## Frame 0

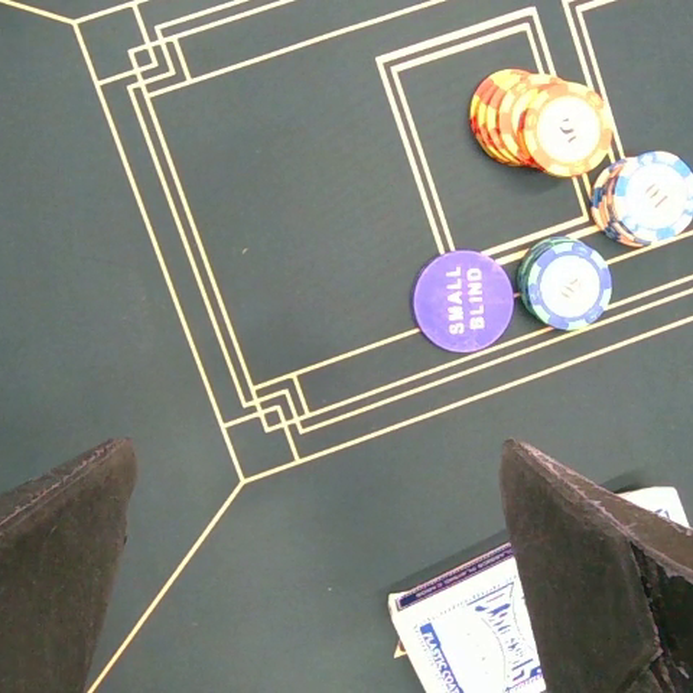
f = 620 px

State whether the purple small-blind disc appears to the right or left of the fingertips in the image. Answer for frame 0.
Right
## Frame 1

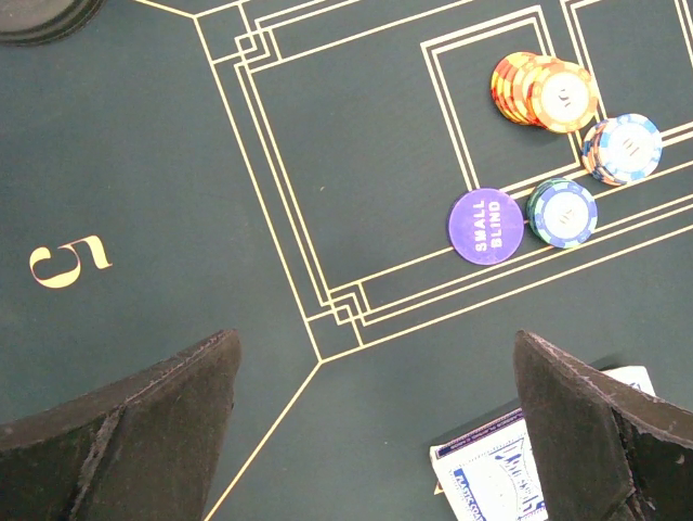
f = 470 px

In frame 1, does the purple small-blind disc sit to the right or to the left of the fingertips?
Right
